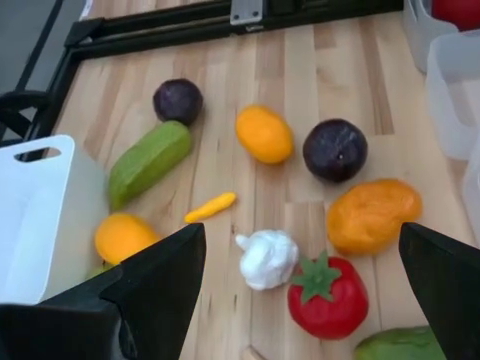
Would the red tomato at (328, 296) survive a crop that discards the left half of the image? Yes
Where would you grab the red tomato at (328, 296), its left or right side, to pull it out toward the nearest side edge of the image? Right
